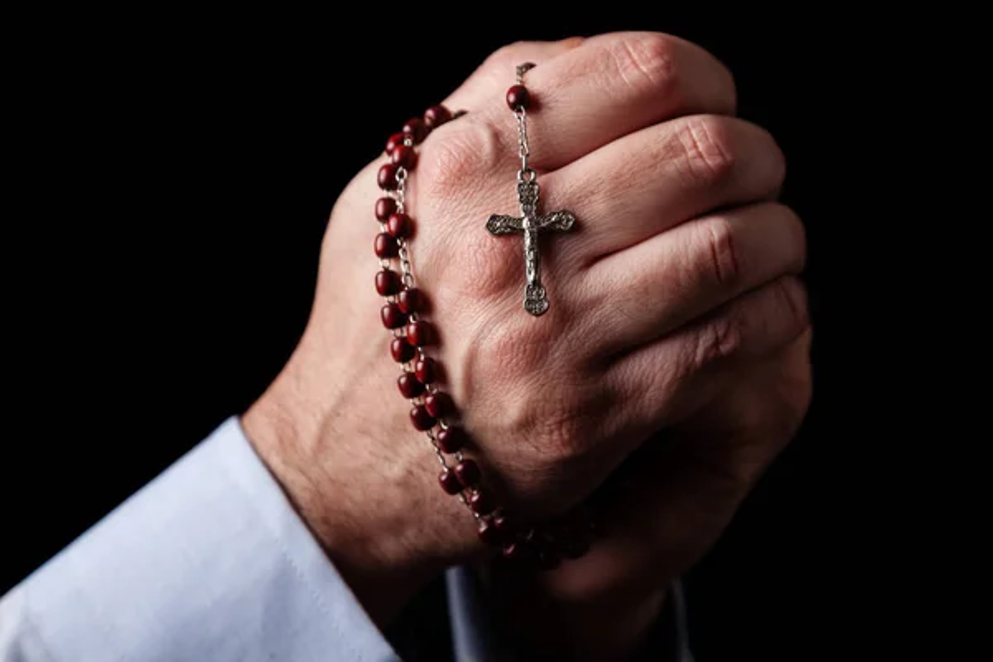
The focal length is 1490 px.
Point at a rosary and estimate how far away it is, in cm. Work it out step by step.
Pixel: (419, 331)
Opposite edges: (429, 108), (503, 555)
Apparent size = √((503 − 429)² + (555 − 108)²) = 453 px
Real size ≈ 10.7 cm
Distance from the camera = focal length × real size / apparent size = 1490 × 10.7 / 453 = 35.2 cm
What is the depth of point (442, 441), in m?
0.350
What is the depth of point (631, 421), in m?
0.350
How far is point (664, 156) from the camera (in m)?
0.343
